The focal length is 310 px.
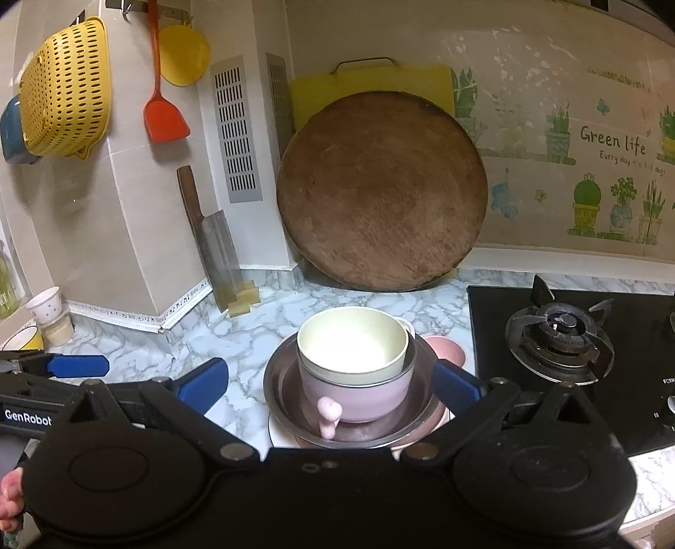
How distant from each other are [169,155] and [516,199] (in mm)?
696

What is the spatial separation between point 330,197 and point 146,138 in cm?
34.7

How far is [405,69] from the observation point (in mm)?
483

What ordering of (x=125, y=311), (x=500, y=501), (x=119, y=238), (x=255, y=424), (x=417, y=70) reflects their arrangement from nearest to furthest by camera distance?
(x=500, y=501) → (x=255, y=424) → (x=119, y=238) → (x=417, y=70) → (x=125, y=311)

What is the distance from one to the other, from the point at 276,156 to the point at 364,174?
7.09 inches

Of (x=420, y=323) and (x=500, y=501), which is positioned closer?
(x=500, y=501)

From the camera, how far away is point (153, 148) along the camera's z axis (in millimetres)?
440

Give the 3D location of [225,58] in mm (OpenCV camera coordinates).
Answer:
(-207, -447, 469)

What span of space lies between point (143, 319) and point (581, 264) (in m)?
0.95

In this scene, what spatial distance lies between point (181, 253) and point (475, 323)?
1.778 ft

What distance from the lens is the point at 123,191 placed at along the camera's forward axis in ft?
1.30

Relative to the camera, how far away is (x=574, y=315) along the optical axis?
397mm

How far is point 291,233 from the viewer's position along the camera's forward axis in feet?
1.99

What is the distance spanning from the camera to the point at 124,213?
404 mm

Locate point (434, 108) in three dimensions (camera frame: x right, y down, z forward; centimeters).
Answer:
(16.4, -28.6, 42.5)

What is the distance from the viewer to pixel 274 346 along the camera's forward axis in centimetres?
51.5

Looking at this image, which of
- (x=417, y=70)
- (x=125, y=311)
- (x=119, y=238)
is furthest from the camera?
(x=125, y=311)

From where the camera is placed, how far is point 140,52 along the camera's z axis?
0.35 meters

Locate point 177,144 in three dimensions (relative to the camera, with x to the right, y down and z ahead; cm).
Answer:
(-28.6, -26.6, 49.2)

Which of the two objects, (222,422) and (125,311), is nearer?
(222,422)

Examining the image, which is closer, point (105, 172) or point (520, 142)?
point (105, 172)

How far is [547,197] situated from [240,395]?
70.5cm

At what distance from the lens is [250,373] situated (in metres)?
0.46
